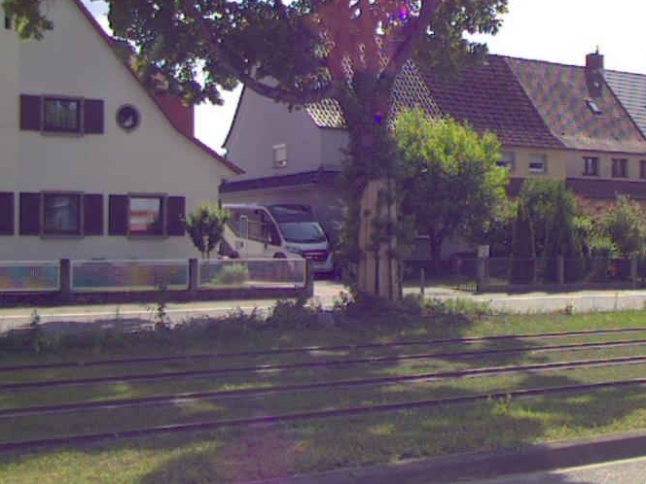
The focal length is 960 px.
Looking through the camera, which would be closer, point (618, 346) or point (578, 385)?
point (578, 385)

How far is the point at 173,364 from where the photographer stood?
10.9 m

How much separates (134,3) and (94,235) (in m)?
12.8

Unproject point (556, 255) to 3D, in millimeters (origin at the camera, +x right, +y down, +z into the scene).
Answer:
(7418, 394, 30270)

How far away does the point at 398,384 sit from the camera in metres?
9.78

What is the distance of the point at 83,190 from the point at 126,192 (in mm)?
1381

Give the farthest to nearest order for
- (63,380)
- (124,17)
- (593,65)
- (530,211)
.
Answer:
1. (593,65)
2. (530,211)
3. (124,17)
4. (63,380)

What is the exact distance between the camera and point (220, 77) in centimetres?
2309

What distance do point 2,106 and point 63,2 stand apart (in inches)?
140

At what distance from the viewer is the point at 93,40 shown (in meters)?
29.0

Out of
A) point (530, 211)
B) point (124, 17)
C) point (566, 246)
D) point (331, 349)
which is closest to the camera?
point (331, 349)

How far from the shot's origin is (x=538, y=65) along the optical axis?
48270 mm

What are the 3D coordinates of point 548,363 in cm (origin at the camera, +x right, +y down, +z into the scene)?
(268, 138, 1130)

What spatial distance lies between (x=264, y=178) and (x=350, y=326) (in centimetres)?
2562

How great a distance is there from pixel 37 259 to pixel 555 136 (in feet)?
83.9

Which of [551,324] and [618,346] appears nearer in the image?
[618,346]

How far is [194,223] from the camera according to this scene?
1134 inches

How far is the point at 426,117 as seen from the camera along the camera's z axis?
35893 millimetres

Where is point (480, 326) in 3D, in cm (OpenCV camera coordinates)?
(258, 132, 1565)

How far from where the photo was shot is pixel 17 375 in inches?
400

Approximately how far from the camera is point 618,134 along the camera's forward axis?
1828 inches

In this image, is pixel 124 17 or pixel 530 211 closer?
pixel 124 17

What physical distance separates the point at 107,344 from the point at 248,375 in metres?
3.33
